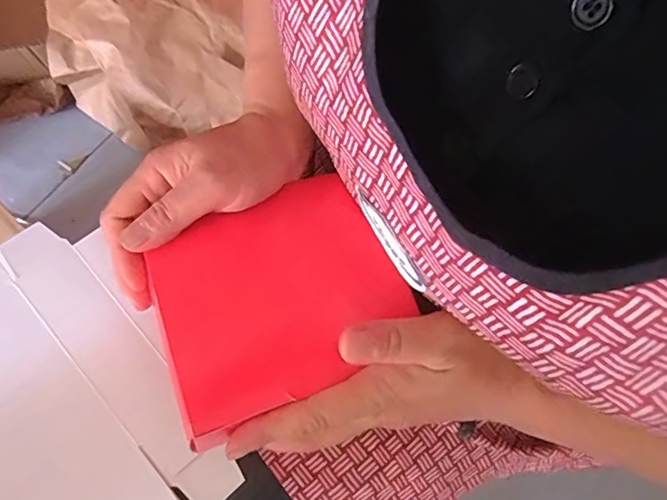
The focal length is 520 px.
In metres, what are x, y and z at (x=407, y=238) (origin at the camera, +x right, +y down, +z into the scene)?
(0.030, -0.004, 0.210)

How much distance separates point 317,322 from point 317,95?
0.141m

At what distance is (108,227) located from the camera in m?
0.289

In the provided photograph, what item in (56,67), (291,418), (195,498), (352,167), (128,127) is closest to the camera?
(352,167)

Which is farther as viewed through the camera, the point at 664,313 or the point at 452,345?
the point at 452,345

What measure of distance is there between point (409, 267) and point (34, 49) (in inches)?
30.13

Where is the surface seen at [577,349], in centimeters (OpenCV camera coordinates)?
(8.0, 3.3, 17.2)

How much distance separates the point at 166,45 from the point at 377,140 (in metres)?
0.595

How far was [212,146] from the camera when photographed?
28.1cm

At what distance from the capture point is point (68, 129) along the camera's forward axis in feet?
2.780

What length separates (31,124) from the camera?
0.831 meters

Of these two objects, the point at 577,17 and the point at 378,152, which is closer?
the point at 577,17

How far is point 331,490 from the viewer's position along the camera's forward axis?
310mm

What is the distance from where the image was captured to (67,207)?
835mm

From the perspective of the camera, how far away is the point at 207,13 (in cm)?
68.6

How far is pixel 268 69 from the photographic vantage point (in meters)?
0.307

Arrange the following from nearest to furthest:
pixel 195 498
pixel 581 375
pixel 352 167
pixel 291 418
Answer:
pixel 581 375, pixel 352 167, pixel 291 418, pixel 195 498

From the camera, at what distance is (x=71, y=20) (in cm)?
70.6

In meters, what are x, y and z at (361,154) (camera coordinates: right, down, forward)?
(0.011, -0.038, 0.207)

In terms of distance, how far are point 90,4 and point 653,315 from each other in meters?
0.762

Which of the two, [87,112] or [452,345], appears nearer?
[452,345]

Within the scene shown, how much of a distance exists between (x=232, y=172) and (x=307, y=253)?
0.074 metres

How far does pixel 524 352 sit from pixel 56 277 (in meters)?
0.285
